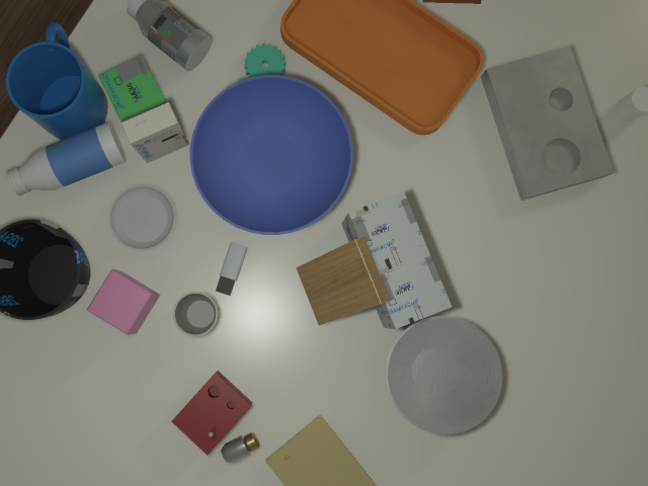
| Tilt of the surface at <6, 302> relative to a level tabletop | 84° |
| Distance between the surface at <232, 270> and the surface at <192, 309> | 0.062 metres |
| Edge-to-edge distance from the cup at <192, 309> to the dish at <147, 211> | 0.067 metres |
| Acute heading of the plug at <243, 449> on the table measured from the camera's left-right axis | 27° |
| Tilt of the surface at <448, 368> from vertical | 90° |
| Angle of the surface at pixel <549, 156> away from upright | 90° |
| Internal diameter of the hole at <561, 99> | 0.027 metres |
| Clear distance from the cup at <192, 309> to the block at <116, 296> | 0.027 metres |
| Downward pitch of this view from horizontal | 83° |
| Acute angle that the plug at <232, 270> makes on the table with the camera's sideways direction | 72° |
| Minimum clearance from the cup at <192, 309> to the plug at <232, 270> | 0.011 metres |
